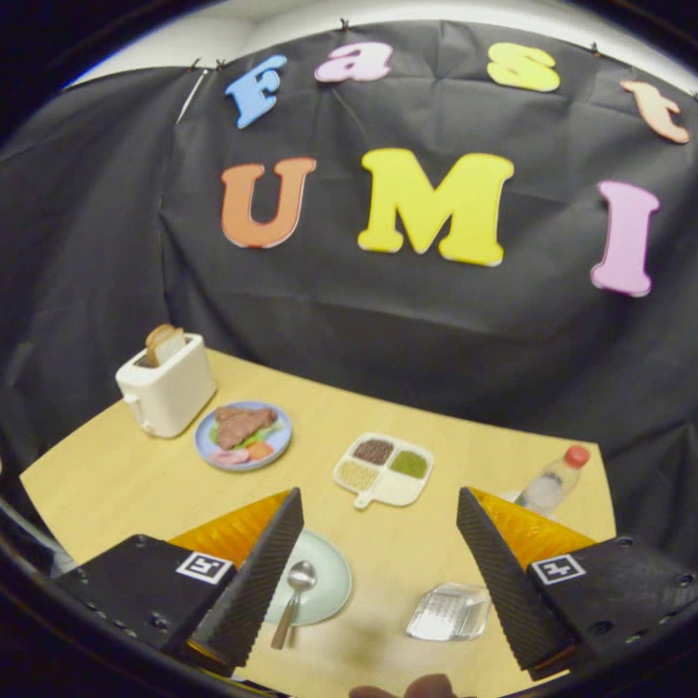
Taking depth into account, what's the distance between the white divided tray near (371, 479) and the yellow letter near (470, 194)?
0.674 m
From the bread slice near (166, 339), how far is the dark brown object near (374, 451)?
0.479 m
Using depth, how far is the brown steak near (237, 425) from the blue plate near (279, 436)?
0.090 m
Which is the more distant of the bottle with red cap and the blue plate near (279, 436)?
the blue plate
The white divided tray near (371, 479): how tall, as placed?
0.015 m
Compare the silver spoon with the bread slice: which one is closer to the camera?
the silver spoon
